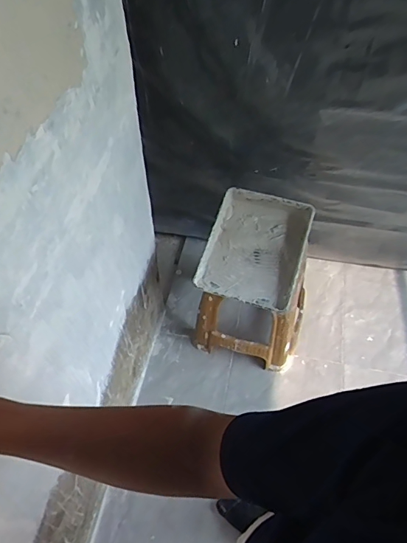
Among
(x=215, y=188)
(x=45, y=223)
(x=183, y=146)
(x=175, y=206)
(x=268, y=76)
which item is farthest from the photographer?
(x=175, y=206)

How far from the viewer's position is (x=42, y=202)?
24.79 inches

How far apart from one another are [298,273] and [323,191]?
0.33 meters

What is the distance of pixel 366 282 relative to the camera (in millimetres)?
1565

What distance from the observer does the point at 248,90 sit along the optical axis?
3.463 feet

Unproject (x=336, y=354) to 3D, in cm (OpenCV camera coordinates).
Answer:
(45.3, 28.2, 144.3)

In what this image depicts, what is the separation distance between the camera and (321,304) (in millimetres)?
1571

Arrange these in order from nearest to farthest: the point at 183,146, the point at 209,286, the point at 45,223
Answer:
the point at 45,223
the point at 209,286
the point at 183,146

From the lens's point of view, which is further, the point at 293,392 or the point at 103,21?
the point at 293,392

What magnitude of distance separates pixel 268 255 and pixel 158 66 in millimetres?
567

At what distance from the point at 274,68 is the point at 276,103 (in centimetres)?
9.9

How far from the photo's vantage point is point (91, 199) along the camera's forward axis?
79.8 centimetres

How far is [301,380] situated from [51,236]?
3.332 ft

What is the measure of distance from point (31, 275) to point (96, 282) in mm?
280

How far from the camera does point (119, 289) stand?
1.04 m

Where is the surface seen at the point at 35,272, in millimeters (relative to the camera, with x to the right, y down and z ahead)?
(-254, 2, 640)

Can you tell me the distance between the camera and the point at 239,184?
137.3cm

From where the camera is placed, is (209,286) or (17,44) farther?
(209,286)

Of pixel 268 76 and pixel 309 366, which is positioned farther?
pixel 309 366

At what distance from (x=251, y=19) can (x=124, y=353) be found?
88.5cm

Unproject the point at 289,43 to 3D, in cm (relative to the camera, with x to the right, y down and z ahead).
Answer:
(18.3, -48.7, 90.6)

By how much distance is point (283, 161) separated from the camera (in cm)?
124.9

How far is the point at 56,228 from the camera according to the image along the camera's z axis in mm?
685
